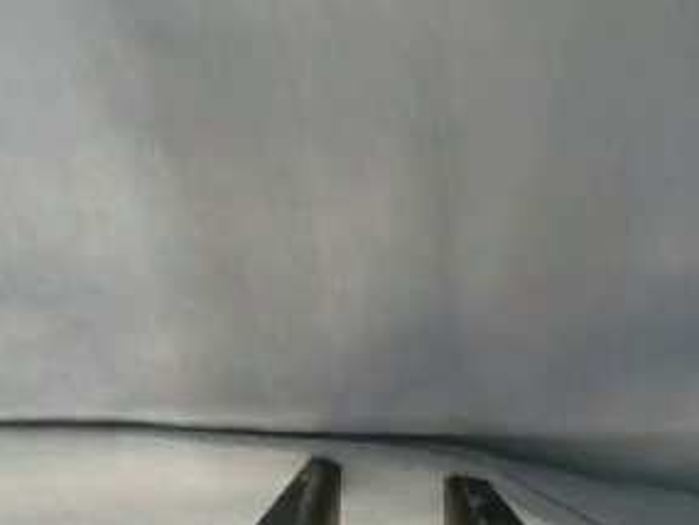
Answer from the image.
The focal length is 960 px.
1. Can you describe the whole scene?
A plain, softly shaded grey surface fills most of the view. Below it, a dark line runs across the picture, with a paler grey area underneath. The tips of two dark gripper fingers poke up from the bottom edge.
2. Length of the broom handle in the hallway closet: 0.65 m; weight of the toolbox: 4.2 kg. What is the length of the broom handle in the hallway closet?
The broom handle is 0.65 m long.
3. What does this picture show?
It is a close-up of a smooth grey surface above a paler strip, with two dark gripper fingertips at the bottom edge.
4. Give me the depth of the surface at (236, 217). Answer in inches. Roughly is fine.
5in
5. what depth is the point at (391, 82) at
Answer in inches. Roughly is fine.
5in
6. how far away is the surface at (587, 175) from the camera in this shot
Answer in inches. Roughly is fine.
5in
